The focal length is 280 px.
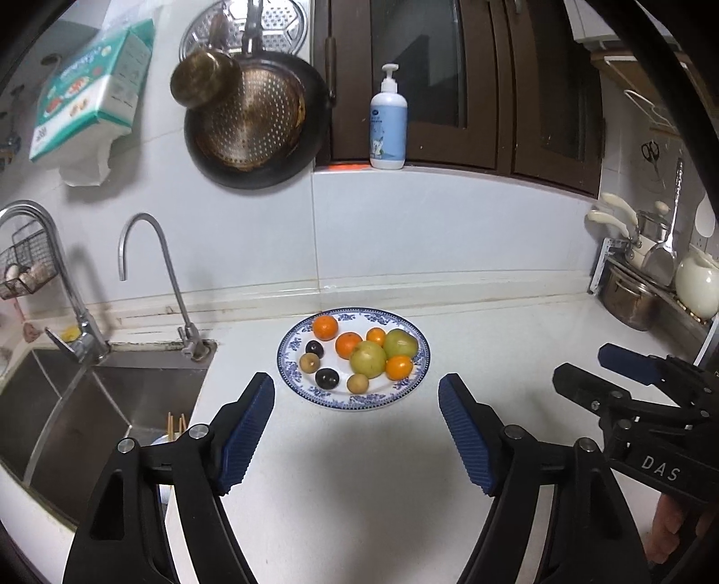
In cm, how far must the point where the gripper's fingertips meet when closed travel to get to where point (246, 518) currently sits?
21.0

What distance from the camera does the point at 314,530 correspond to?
0.619 ft

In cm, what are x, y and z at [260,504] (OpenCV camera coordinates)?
(-9.4, 19.6, 20.7)

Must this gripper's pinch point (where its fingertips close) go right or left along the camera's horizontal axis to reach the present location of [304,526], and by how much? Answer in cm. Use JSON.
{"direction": "left", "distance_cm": 4.8}

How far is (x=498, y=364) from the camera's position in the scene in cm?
37.9

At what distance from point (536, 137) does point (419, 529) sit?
2.372 ft

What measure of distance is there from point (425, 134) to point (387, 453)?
20.37 inches

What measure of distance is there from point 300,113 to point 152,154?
0.268 metres

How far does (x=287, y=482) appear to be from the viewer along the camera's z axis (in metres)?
0.233

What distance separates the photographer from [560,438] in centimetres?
24.8

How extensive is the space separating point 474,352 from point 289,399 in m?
0.286

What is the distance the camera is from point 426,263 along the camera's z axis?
1.633ft

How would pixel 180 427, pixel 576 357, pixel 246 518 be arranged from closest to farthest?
1. pixel 246 518
2. pixel 576 357
3. pixel 180 427

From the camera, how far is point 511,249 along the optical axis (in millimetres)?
502

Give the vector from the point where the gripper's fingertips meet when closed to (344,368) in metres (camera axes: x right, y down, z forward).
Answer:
(-0.016, 0.055, 0.248)

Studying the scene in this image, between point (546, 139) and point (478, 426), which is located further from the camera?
point (546, 139)

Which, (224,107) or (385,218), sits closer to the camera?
(224,107)

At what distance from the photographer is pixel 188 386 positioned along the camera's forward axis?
40.1 cm

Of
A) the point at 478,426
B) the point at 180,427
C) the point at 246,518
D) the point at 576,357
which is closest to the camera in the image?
the point at 478,426

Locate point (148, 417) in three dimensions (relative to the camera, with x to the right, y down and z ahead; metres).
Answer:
(-0.456, 0.247, 0.441)

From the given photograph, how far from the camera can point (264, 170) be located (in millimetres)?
349

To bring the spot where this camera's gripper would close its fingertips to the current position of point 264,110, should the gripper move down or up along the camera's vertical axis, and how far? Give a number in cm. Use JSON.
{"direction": "up", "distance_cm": 29.8}

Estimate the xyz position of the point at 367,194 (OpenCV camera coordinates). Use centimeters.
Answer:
(1.8, -17.7, 41.9)

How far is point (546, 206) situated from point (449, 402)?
0.566m

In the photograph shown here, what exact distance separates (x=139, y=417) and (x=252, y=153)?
594mm

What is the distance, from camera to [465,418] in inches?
3.35
